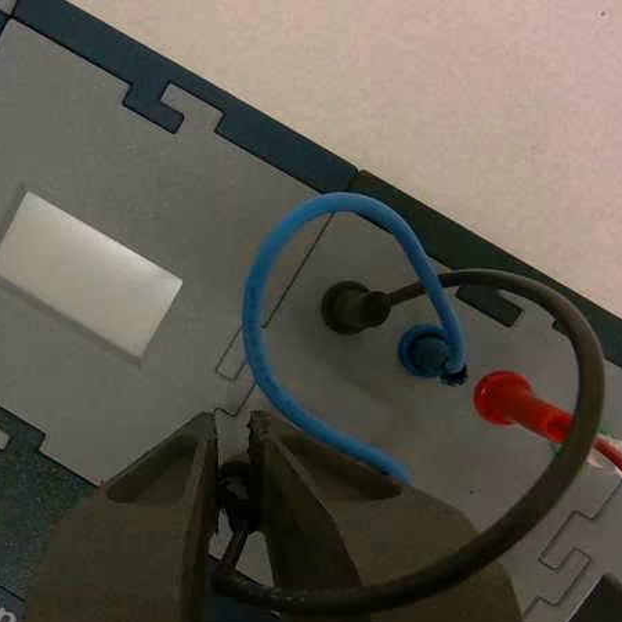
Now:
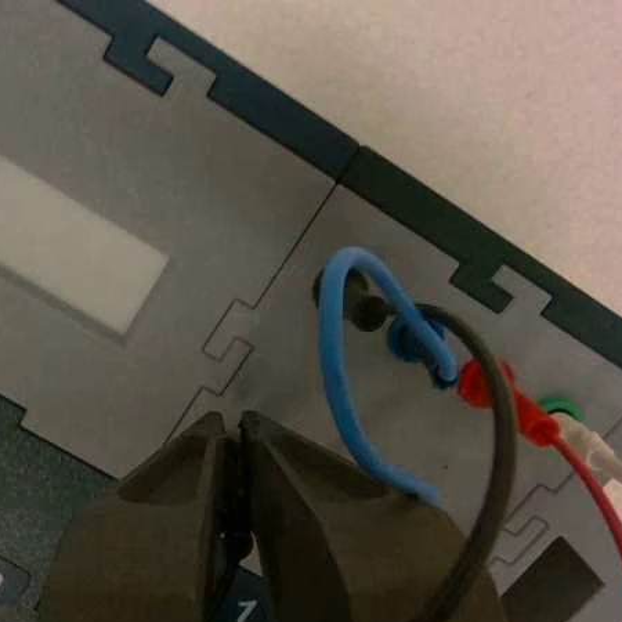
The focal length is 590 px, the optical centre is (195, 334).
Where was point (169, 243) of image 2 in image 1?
[182, 268]
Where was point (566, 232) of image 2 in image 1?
[585, 277]
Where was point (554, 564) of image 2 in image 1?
[606, 607]
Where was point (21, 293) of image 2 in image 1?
[44, 318]
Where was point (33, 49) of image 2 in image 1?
[62, 98]
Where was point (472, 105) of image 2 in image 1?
[476, 159]
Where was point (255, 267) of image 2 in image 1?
[264, 287]
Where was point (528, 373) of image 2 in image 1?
[545, 386]
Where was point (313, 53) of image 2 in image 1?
[321, 119]
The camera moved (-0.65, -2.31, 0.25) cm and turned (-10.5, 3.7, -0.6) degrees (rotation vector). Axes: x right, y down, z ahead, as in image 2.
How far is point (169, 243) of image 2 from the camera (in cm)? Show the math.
Match in image 1: (182, 268)
Lens distortion: small
Corrected for the turn = (182, 268) rotated by (10.5, -3.7, 0.6) degrees = (144, 154)
Parallax in y = 154 - 243 = -89 px
Pixels from centre = 154 - 334 = -180 px
Depth = (focal length × move down - pixels from centre × move ahead) / parallax = (590 × (-2.31) - (-180) × 0.25) / (-89) = (-1362.9 - (-45)) / (-89) = -1317.9 / (-89) = 14.8 cm
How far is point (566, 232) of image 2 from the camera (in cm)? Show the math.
Match in image 1: (585, 277)
Lens distortion: small
Corrected for the turn = (585, 277) rotated by (10.5, -3.7, 0.6) degrees = (545, 173)
Parallax in y = 173 - 232 = -59 px
Pixels from centre = 173 - 334 = -161 px
Depth = (focal length × move down - pixels from centre × move ahead) / parallax = (590 × (-2.31) - (-161) × 0.25) / (-59) = (-1362.9 - (-40.25)) / (-59) = -1322.65 / (-59) = 22.4 cm
